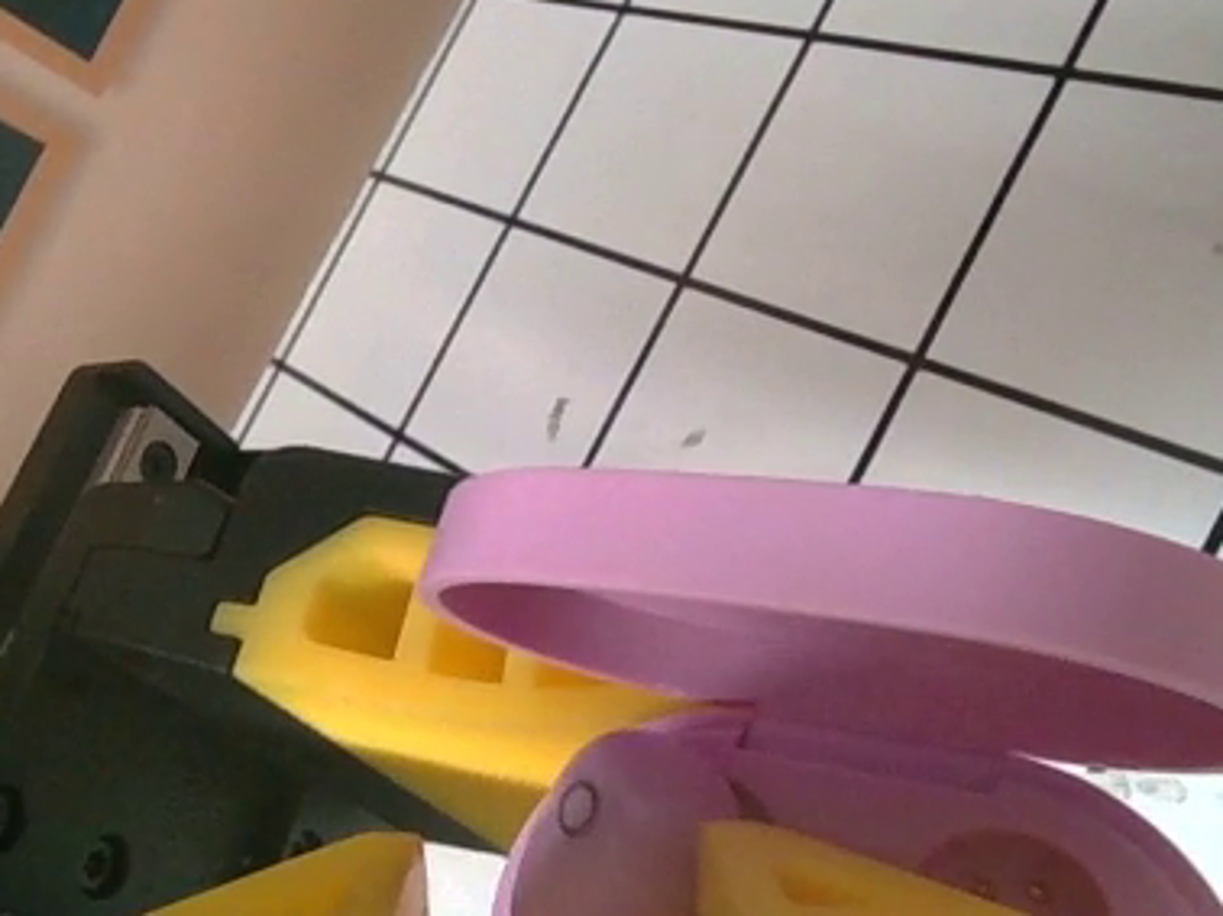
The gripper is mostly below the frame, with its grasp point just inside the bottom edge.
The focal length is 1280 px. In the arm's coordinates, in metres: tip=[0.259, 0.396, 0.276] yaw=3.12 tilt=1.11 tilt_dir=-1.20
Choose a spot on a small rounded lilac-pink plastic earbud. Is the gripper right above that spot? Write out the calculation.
Small rounded lilac-pink plastic earbud: pixel (603, 865)
Going straight down, the gripper lands at: (628, 908)
Error right in the picture ≈ -0.002 m
Error up in the picture ≈ 0.004 m
Picture right, in the arm's axes = (cos(yaw), sin(yaw)) = (cos(3.12), sin(3.12)) = (-1.000, 0.022)
Picture up, in the arm's axes = (-sin(yaw), cos(yaw)) = (-0.022, -1.000)
Move = error right * picture right + error up * picture up = -0.002 * (-1.000, 0.022) + 0.004 * (-0.022, -1.000) = (0.002, -0.004) m
Target = tip + move = (0.259, 0.396) + (0.002, -0.004) = (0.261, 0.392) m
Length of the move = sqrt(0.002^2 + (-0.004)^2) = 0.004 m
Lined up (within 0.02 m)? 0.004 < 0.02, so yes
